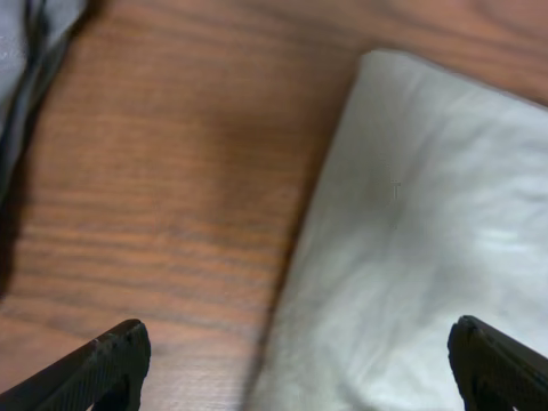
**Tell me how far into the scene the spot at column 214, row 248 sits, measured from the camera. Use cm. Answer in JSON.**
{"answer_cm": 22.4}

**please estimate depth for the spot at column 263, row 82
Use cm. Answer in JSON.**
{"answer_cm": 24.0}

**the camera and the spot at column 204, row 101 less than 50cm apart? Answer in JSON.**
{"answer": true}

